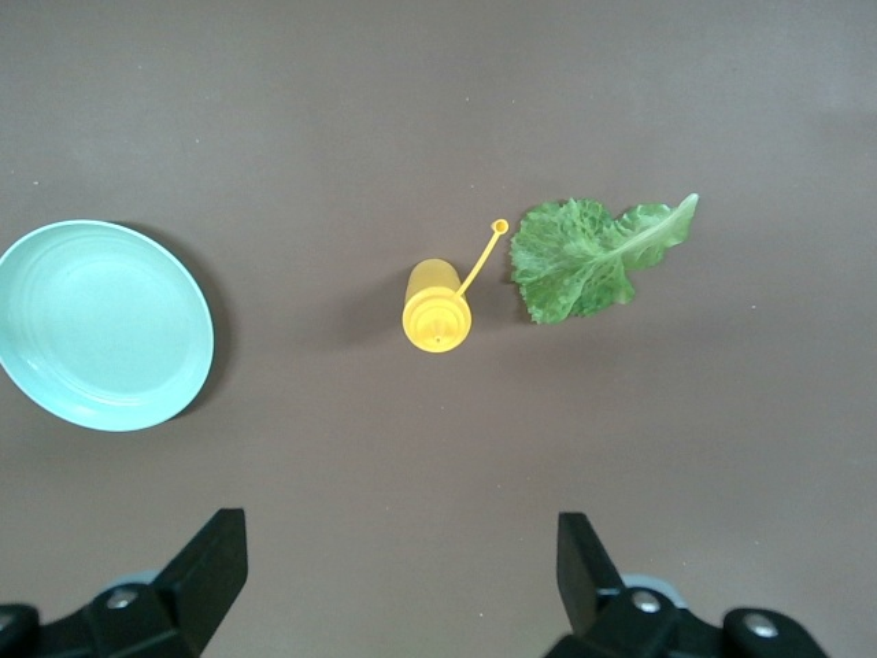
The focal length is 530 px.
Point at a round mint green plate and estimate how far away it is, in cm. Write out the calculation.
Position in the image: (107, 328)
Edges: (106, 222), (106, 429)
Span in pixels = 429 - 222 = 207 px
True span ≈ 19.9 cm
Depth = focal length · true span / span in pixels = 530 · 19.9 / 207 = 51.0 cm
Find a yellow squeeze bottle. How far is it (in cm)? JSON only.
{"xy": [436, 315], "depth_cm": 35.9}
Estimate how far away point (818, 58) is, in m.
0.46
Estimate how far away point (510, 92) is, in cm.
46.0
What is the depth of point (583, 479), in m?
0.57
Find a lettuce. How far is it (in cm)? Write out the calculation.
Position in the image: (573, 254)
Edges: (604, 206), (607, 306)
Span in pixels = √((607 - 604)² + (306 - 206)²) = 100 px
True span ≈ 9.5 cm
Depth = focal length · true span / span in pixels = 530 · 9.5 / 100 = 50.4 cm
